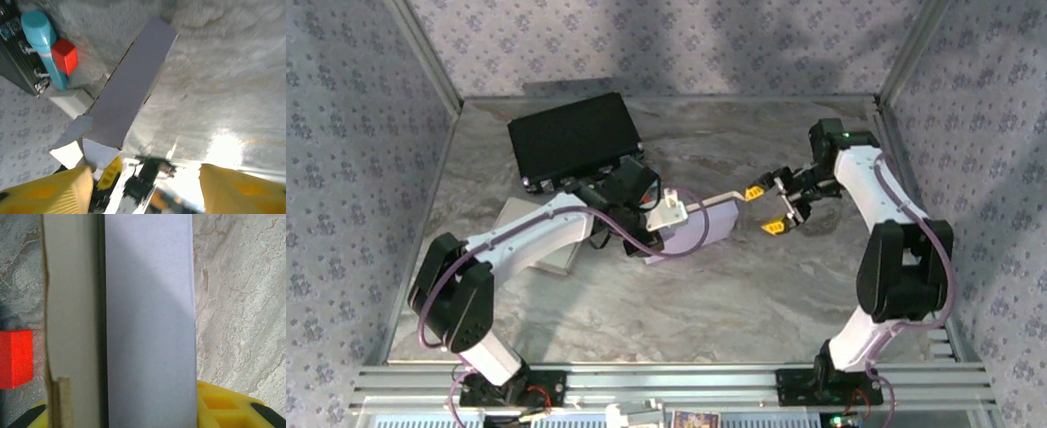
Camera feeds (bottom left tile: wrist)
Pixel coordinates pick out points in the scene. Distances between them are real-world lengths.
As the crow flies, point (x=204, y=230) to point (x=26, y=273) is 21 cm.
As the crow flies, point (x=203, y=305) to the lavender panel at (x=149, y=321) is 15 cm.
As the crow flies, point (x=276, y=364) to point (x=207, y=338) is 8 cm.
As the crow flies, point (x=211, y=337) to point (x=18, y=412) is 24 cm.
